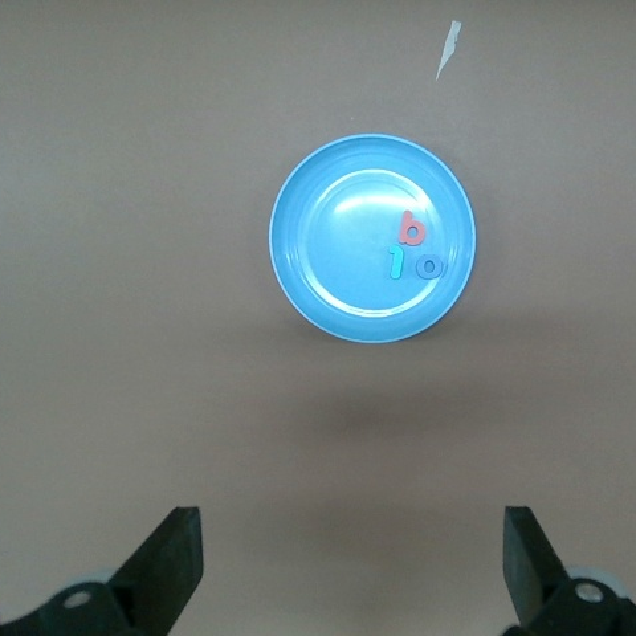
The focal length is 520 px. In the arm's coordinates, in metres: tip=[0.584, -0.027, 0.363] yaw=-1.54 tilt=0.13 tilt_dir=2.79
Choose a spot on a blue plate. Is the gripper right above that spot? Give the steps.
Blue plate: at (372, 219)
Where the gripper would land: (394, 309)
Gap right in the picture ≈ -0.021 m
Gap up in the picture ≈ 0.090 m
Picture right, in the arm's axes = (cos(yaw), sin(yaw)) = (cos(-1.54), sin(-1.54)) = (0.031, -1.000)
Picture up, in the arm's axes = (-sin(yaw), cos(yaw)) = (1.000, 0.031)
Move = gap right × picture right + gap up × picture up = -0.021 × (0.031, -1.000) + 0.090 × (1.000, 0.031) = (0.089, 0.024) m
Goal = tip + move = (0.584, -0.027) + (0.089, 0.024) = (0.673, -0.003) m
Length of the move = √(0.089² + 0.024²) = 0.092 m
Lined up (within 0.02 m)? 0.092 ≥ 0.02, so no
